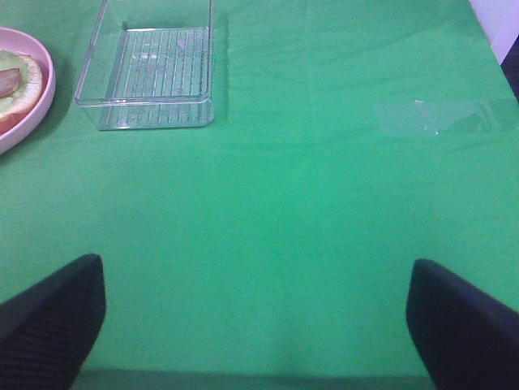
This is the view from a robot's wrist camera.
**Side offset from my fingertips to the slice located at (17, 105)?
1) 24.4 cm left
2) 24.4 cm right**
1

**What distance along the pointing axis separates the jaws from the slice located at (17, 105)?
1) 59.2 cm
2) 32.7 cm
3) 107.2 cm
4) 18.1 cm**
2

